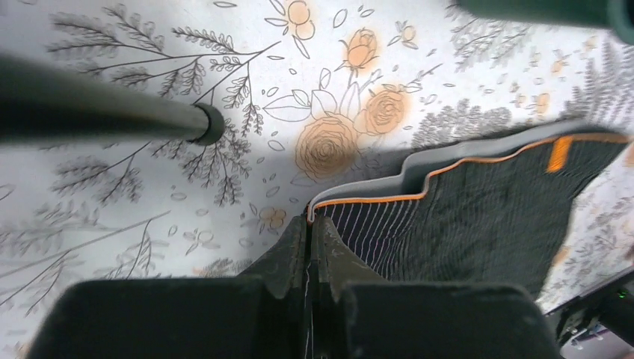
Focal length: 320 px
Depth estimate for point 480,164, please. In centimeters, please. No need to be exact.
Its depth is about 19 cm.

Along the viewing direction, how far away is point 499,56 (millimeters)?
The camera is 206 mm from point 499,56.

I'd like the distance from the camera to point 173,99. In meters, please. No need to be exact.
It's roughly 0.14 m from the lens.

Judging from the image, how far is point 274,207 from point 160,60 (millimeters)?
That's roughly 96 mm.

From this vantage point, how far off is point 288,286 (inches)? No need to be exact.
Roughly 3 in from the viewpoint.

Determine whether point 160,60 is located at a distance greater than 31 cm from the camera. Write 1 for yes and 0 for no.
0

